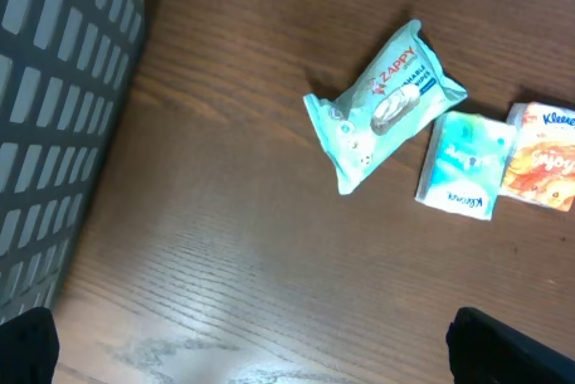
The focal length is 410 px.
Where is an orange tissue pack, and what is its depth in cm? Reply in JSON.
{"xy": [549, 159], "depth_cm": 29.8}
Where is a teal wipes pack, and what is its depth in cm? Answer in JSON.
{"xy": [403, 92], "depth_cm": 29.6}
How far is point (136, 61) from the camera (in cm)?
34.4
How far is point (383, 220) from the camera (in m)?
0.338
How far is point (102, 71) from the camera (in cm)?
26.2
